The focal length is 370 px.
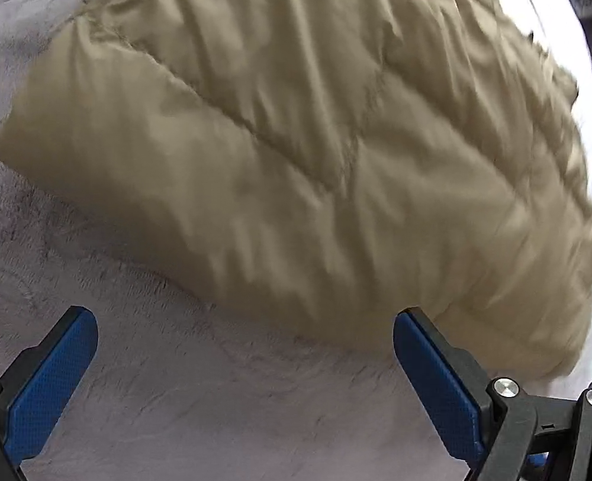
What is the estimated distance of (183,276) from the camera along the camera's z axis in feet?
0.370

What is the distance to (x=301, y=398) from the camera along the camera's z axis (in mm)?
168

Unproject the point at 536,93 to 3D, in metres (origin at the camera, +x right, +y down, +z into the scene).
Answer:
(0.143, -0.078, 0.167)

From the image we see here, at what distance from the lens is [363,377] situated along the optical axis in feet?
0.630

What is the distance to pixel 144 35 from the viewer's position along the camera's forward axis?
0.092 meters

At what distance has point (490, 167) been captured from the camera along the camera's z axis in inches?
5.63

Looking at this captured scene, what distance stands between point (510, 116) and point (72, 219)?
0.194m

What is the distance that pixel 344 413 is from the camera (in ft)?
0.609

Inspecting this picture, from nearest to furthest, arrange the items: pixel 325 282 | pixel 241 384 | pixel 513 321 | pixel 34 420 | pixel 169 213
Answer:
pixel 34 420
pixel 169 213
pixel 325 282
pixel 241 384
pixel 513 321

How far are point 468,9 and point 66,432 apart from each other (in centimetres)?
26.2

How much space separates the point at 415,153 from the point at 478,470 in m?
0.105

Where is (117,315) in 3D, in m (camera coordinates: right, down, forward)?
(-0.063, 0.028, 0.120)

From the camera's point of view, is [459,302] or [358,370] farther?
[358,370]

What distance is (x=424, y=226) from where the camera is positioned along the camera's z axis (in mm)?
130

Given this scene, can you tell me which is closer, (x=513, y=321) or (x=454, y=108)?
(x=454, y=108)

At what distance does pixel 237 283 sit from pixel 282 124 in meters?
0.052

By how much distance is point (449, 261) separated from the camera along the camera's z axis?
13.7 cm

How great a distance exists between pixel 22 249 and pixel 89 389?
5.7 centimetres

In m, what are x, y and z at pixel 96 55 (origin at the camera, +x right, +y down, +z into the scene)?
(-0.058, -0.054, 0.087)

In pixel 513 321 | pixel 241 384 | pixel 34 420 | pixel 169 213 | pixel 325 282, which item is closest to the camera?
pixel 34 420

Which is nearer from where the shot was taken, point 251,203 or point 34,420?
point 34,420

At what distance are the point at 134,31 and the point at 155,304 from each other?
0.316 ft

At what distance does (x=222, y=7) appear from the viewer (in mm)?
99
